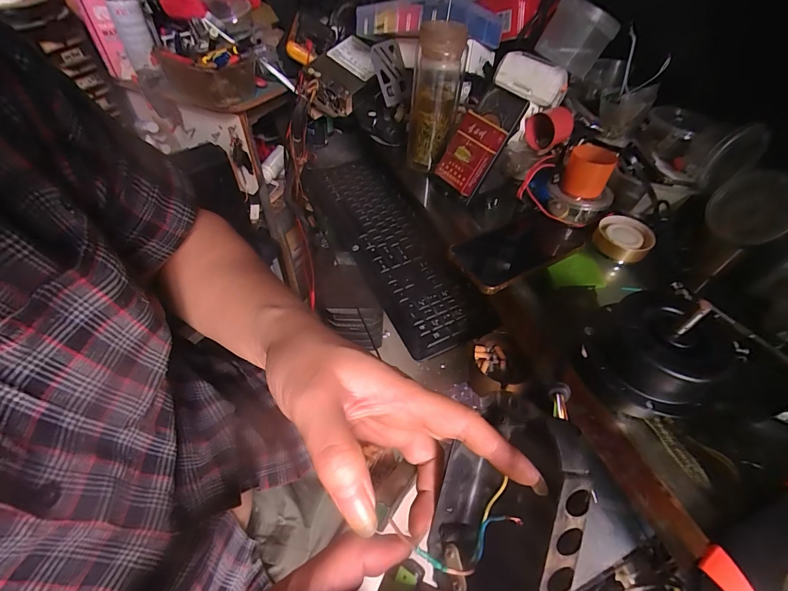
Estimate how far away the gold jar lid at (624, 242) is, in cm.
45.9
